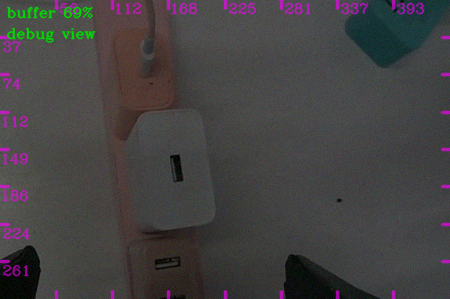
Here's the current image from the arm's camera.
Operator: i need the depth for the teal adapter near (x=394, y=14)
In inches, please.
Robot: around 11.7 inches
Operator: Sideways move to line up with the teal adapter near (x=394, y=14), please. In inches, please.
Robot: 6.1 inches right
